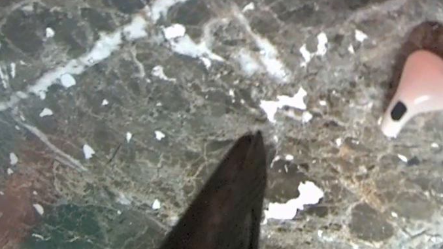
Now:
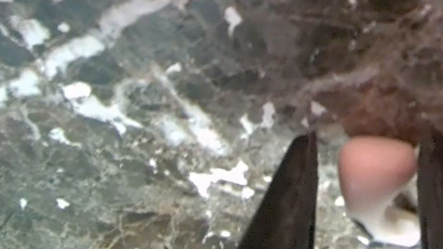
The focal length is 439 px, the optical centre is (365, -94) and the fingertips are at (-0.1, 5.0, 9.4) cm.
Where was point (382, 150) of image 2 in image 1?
[413, 70]
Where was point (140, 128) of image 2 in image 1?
[222, 62]
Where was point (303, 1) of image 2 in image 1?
out of view
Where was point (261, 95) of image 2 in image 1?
[315, 26]
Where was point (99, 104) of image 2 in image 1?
[191, 42]
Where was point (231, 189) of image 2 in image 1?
[293, 114]
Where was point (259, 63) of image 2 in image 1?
out of view
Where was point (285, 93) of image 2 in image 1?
[335, 23]
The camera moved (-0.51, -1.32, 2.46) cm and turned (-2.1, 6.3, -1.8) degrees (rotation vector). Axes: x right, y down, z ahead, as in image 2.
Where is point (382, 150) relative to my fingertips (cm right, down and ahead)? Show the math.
Match in image 1: (413, 70)
Lens distortion: small
With the camera's turn undone = (413, 70) rotated by (2.1, -6.3, 1.8) degrees = (359, 52)
Disparity in y = 52 - 150 = -98 px
Pixels from centre = 52 - (-94) = 146 px
Depth = (focal length × move down - pixels from centre × move ahead) / disparity = (439 × (-1.32) - 146 × 2.46) / (-98) = (-579.48 - 359.16) / (-98) = -938.64 / (-98) = 9.6 cm
Right of the camera ≈ 0.4 cm
Down from the camera ≈ 5.0 cm
Offset = (right, down, depth) - fingertips = (0.4, 5.0, 9.6) - (-0.1, 5.0, 9.4) = (0.5, 0.0, 0.2) cm
Between the fingers? yes
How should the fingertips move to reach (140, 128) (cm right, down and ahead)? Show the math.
Match in image 1: (222, 62)
Lens distortion: small
With the camera's turn undone = (222, 62) rotated by (2.1, -6.3, 1.8) degrees = (164, 45)
Disparity in y = 45 - 128 = -83 px
Pixels from centre = 45 - (-94) = 139 px
Depth = (focal length × move down - pixels from centre × move ahead) / disparity = (439 × (-1.32) - 139 × 2.46) / (-83) = (-579.48 - 341.94) / (-83) = -921.42 / (-83) = 11.1 cm
Right of the camera ≈ -5.7 cm
Down from the camera ≈ 5.2 cm
Offset = (right, down, depth) - fingertips = (-5.7, 5.2, 11.1) - (-0.1, 5.0, 9.4) = (-5.6, 0.2, 1.7) cm
Between the fingers? no
